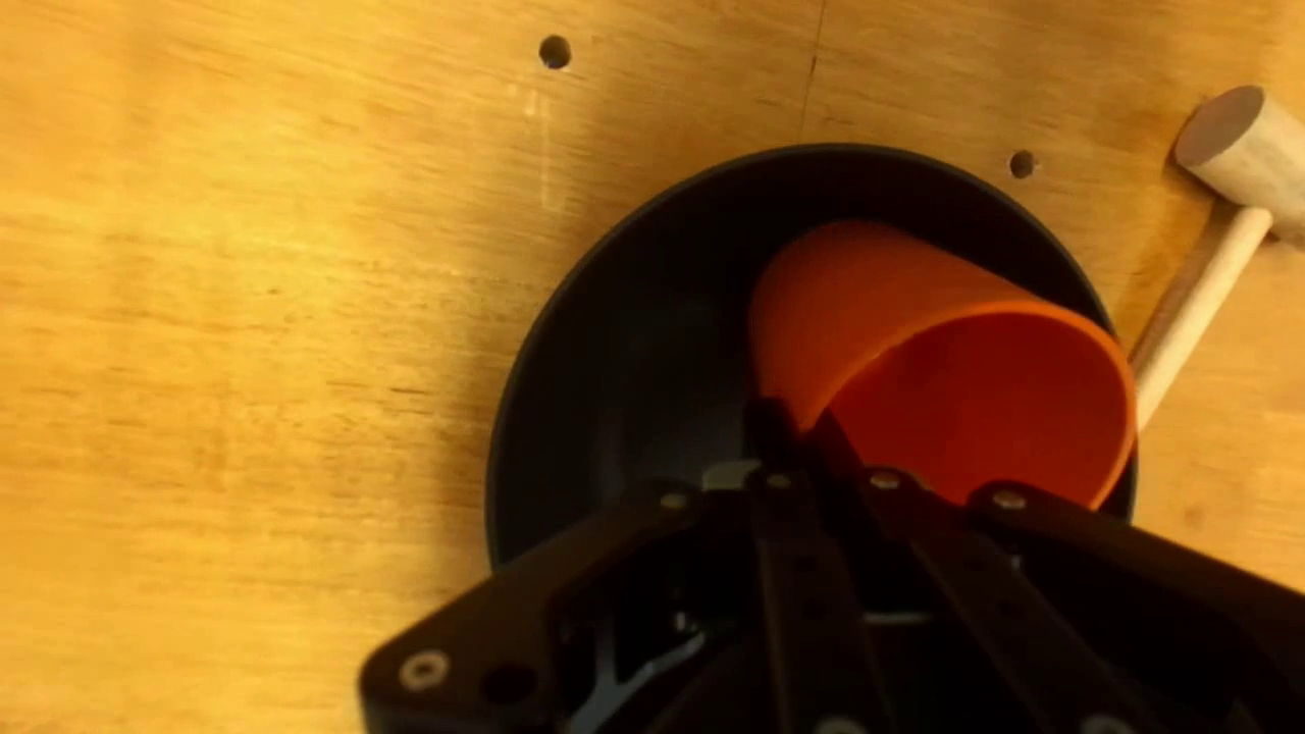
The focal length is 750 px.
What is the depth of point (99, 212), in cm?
20.5
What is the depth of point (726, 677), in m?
0.086
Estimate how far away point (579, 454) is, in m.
0.221
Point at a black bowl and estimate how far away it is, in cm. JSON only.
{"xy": [627, 388], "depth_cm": 23.1}
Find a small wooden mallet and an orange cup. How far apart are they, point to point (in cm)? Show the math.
Small wooden mallet: at (1239, 146), depth: about 23.6 cm
Orange cup: at (972, 383), depth: about 21.2 cm
Offset across the image: about 12.0 cm
Depth offset = 23.6 - 21.2 = 2.4 cm
Total distance = sqrt(offset across the image^2 + depth offset^2) = sqrt(12.0^2 + 2.4^2) = 12.2 cm
